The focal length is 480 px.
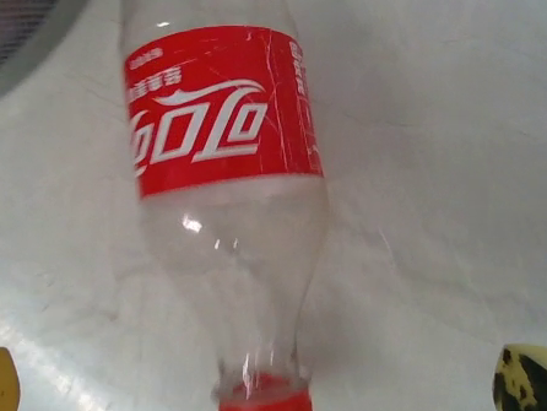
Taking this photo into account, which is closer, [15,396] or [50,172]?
[15,396]

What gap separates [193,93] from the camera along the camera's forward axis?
13.9 cm

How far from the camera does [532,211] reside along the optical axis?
18.3 cm

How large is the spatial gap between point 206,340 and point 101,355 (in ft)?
0.15

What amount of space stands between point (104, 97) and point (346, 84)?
103mm

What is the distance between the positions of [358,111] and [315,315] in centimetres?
8.2

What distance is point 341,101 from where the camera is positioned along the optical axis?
0.632 ft

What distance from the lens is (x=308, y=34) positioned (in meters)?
0.20

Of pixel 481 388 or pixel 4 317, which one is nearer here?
pixel 481 388

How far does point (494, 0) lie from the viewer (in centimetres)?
18.9

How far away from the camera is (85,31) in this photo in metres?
0.21

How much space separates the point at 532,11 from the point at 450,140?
5.9cm

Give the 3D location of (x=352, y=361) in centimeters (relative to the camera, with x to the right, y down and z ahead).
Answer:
(3.0, 5.9, 18.6)

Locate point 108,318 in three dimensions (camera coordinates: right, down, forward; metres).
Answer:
(-0.068, 0.047, 0.197)

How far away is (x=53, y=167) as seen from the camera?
0.20 metres

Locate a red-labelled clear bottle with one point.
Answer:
[218,140]

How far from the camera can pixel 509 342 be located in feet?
0.59
